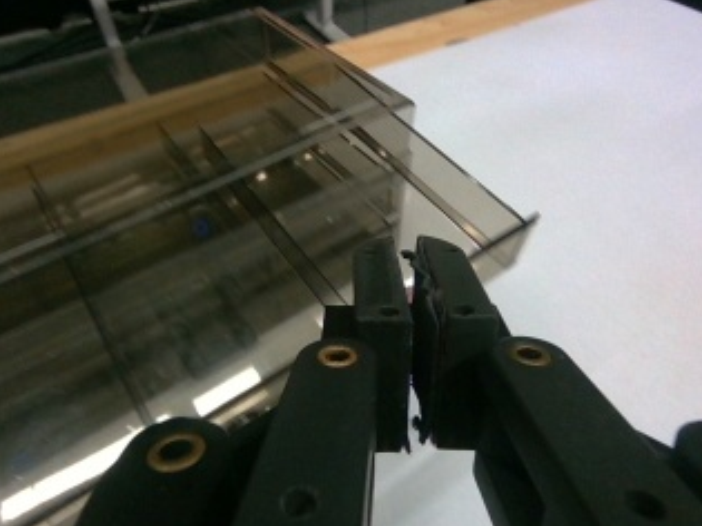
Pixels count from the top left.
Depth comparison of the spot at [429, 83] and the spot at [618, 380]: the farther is the spot at [429, 83].
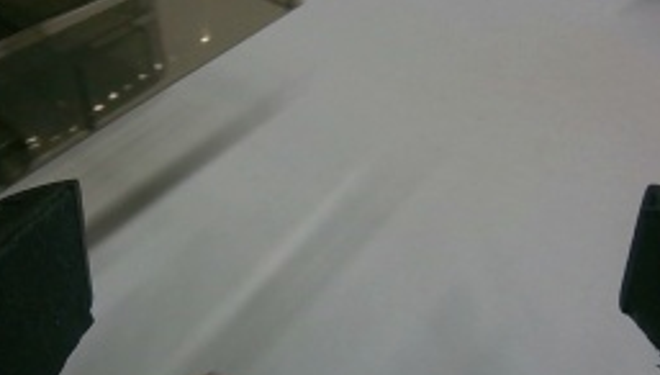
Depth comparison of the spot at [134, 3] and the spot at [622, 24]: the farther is the spot at [622, 24].
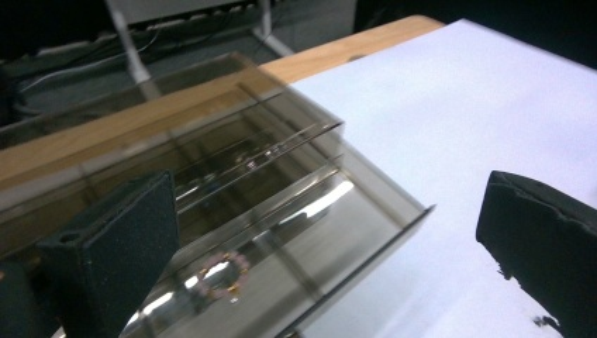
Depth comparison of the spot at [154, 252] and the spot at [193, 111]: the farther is the spot at [193, 111].
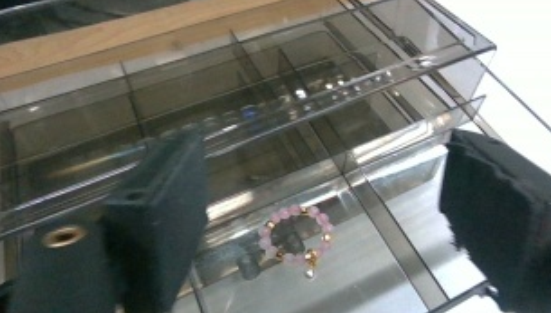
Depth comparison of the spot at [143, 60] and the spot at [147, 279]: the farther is the spot at [143, 60].
